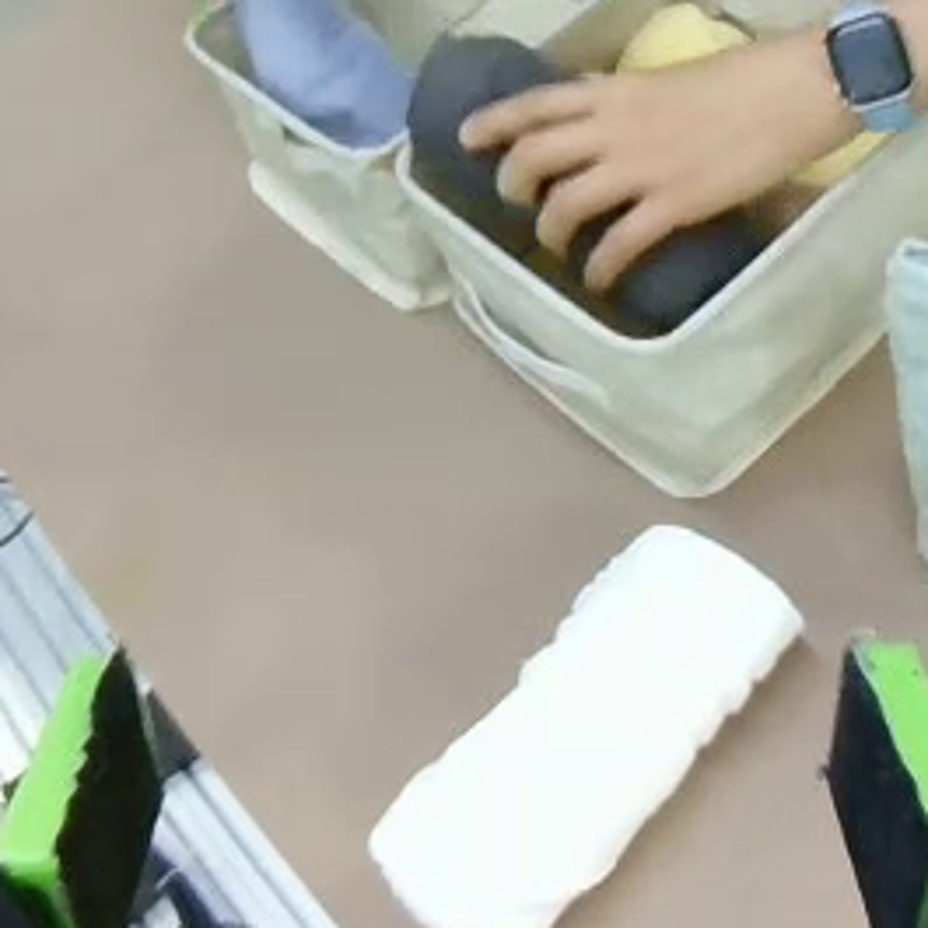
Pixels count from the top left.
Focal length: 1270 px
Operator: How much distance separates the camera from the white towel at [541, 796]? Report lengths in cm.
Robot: 52.0
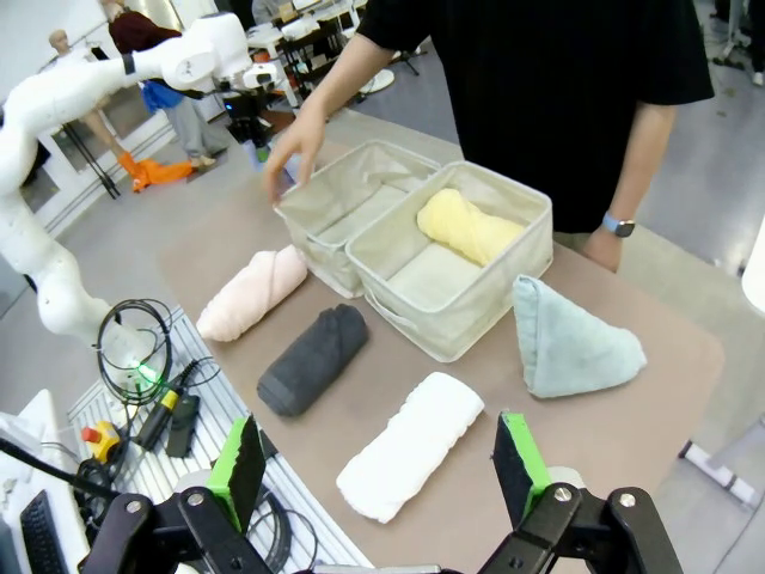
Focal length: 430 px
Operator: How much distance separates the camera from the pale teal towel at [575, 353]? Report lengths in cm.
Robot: 51.4
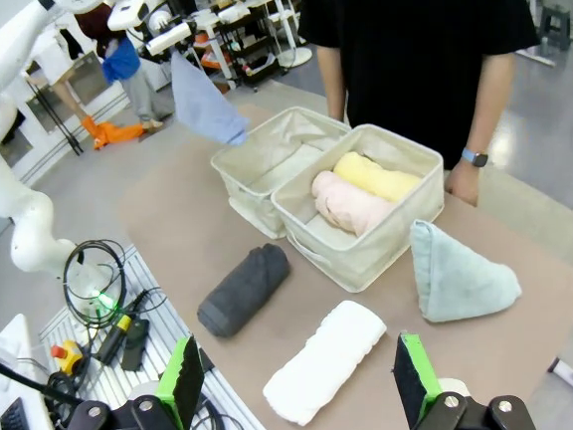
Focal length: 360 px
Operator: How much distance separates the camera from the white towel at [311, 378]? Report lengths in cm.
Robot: 51.7
